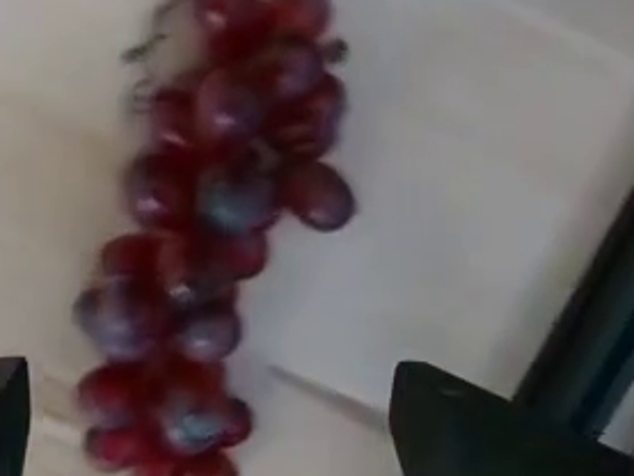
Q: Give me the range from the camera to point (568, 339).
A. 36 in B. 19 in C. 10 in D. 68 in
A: C
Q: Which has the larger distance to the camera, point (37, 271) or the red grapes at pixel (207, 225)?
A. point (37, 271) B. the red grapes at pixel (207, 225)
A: A
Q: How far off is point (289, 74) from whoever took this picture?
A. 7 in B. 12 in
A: A
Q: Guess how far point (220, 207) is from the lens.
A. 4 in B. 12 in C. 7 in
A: C
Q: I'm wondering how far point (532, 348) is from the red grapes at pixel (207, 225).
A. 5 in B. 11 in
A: A
